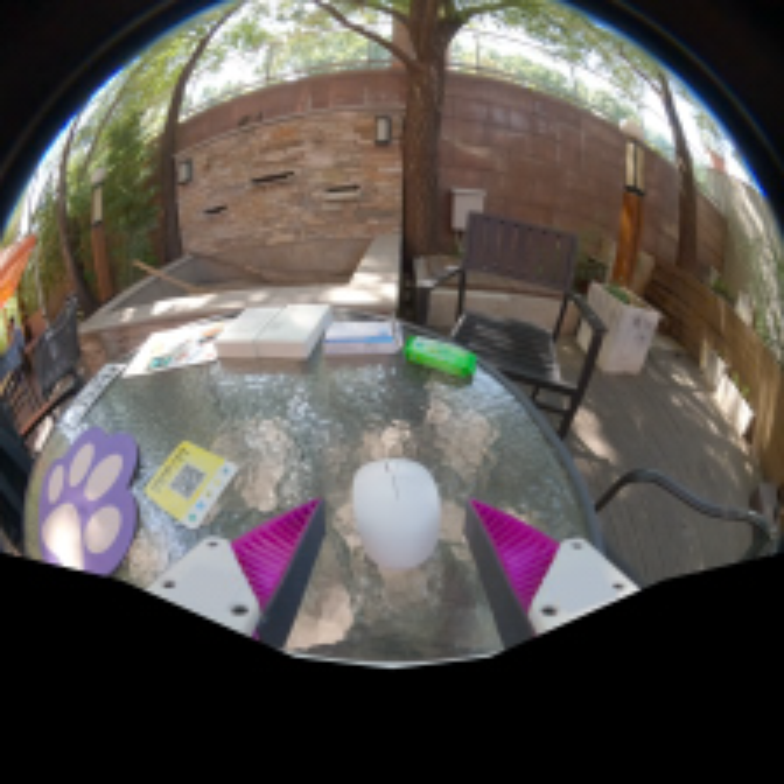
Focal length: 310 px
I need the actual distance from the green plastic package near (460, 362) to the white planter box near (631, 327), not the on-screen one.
1.893m
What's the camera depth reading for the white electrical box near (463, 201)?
2.523m
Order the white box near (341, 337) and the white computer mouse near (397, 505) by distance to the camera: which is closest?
The white computer mouse
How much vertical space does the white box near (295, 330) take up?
0.027m
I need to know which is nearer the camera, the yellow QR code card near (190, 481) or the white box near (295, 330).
The yellow QR code card
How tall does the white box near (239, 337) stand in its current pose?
0.029m
